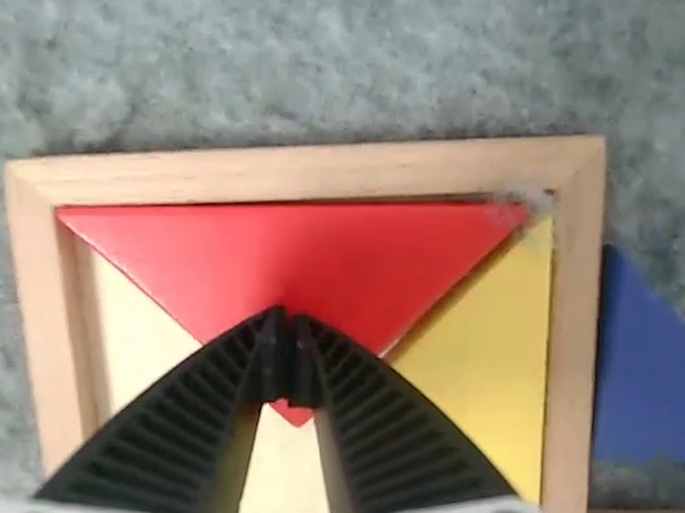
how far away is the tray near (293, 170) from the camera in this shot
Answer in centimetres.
11.9 cm from the camera.
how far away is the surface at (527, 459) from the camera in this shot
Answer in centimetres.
13.7 cm from the camera.
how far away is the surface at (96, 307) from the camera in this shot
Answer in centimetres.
13.1 cm from the camera.
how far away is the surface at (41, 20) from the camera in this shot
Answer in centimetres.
11.8 cm from the camera.
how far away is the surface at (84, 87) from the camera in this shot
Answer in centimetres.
12.1 cm from the camera.
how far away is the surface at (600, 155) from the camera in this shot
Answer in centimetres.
12.0 cm from the camera.
